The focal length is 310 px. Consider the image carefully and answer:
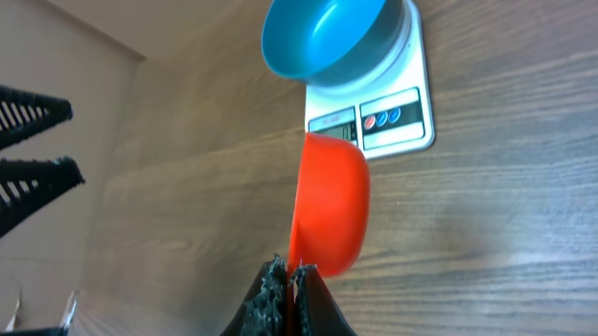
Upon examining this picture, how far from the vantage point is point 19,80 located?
30.05 inches

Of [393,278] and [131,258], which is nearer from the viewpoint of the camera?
[393,278]

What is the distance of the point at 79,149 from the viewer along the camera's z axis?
835 millimetres

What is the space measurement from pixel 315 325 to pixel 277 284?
2.0 centimetres

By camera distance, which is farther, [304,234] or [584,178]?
[584,178]

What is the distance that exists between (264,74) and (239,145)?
128mm

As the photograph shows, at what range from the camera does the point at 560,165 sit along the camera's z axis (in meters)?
0.245

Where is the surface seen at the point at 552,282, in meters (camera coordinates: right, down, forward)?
(0.187, 0.085, 0.230)

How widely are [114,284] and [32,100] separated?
1.827 ft

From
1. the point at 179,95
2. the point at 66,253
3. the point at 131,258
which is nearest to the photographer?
the point at 131,258

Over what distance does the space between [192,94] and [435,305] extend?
1.985 ft

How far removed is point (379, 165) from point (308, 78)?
0.122 m

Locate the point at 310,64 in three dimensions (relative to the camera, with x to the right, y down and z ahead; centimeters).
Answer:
(1.5, -13.3, 40.0)

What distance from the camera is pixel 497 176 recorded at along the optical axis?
27.0 cm

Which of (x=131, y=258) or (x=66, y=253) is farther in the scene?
(x=66, y=253)

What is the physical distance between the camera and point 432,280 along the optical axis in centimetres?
28.0

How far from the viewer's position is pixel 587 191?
231mm

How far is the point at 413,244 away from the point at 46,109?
0.339 metres

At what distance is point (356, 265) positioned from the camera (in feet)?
1.080

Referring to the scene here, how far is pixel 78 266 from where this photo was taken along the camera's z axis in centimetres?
79.8

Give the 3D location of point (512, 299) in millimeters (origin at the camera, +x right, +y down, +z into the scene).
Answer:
(166, 102, 242)

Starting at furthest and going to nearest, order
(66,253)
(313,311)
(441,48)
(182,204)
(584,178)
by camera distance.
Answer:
(66,253)
(182,204)
(441,48)
(584,178)
(313,311)

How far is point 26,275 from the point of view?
28.79 inches
